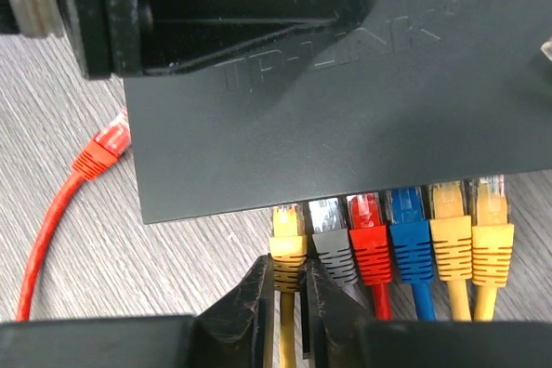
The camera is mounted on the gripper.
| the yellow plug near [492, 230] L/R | Right. |
